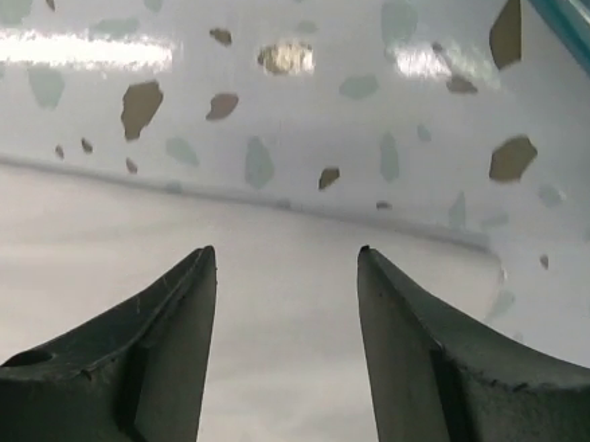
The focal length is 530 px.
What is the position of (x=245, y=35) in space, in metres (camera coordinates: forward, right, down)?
(0.190, -0.018, -0.068)

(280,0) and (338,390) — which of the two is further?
(338,390)

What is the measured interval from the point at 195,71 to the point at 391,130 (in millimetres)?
76

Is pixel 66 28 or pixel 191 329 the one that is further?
pixel 66 28

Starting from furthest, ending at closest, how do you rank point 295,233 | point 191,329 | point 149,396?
point 295,233, point 191,329, point 149,396

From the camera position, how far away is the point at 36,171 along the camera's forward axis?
0.213 metres

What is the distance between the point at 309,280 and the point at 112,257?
0.271 ft

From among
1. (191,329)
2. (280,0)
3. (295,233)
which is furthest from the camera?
(295,233)

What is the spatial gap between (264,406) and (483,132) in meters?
0.144

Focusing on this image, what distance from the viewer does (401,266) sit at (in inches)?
8.20

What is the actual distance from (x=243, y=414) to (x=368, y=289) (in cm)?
12.9

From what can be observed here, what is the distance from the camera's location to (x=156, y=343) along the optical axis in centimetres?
8.4

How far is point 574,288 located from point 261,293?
0.122 m

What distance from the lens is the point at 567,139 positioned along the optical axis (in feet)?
0.619

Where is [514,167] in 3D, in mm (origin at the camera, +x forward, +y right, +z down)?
(193, 80, -20)

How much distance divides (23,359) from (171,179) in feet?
0.457

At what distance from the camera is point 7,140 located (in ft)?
0.691

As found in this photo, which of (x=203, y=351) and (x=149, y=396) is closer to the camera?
(x=149, y=396)

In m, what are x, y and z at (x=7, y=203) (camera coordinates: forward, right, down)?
(0.218, -0.120, -0.007)

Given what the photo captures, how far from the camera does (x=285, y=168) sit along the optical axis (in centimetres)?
20.2

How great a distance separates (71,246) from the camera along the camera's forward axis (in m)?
0.221

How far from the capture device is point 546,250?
20.1 cm

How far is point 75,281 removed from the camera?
22.5 cm
